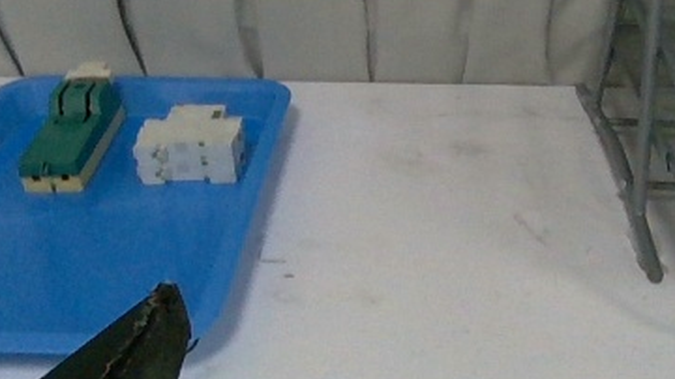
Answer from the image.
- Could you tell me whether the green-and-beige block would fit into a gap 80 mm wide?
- Yes.
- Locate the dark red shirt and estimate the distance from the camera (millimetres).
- There isn't a dark red shirt in this view.
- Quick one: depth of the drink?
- I can't spot any drink.
